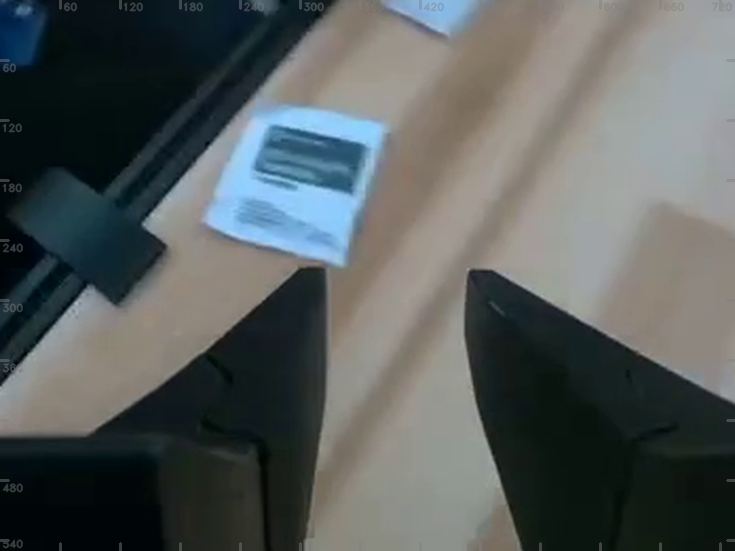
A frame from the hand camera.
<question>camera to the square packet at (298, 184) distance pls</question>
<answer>241 millimetres, roughly.</answer>
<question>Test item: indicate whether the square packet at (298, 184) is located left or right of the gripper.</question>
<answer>Confirmed: left.</answer>
